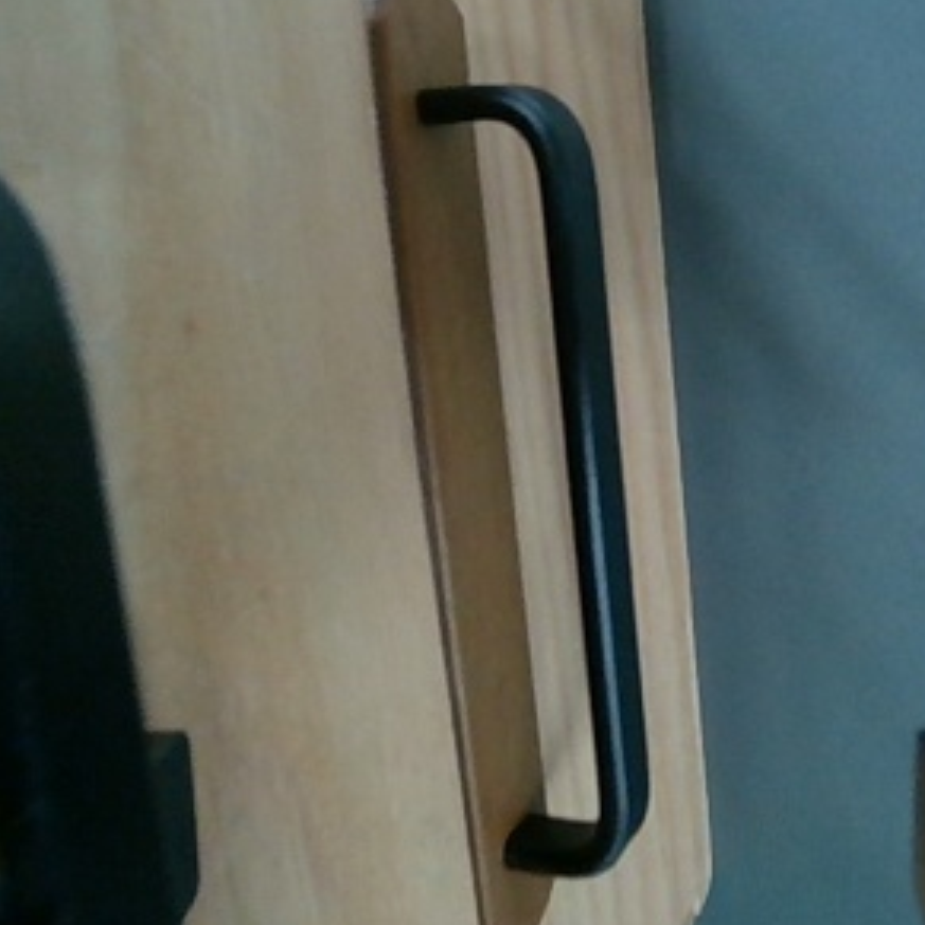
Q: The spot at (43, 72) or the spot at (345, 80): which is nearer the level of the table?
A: spot at (345, 80)
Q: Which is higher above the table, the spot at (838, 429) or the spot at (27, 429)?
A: spot at (27, 429)
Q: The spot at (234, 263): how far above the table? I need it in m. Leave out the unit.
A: 0.193
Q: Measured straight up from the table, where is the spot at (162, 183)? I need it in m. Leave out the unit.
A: 0.206
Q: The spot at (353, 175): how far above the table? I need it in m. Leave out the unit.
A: 0.157
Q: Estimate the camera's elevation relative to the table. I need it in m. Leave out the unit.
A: 0.342
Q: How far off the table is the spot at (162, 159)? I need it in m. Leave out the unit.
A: 0.206
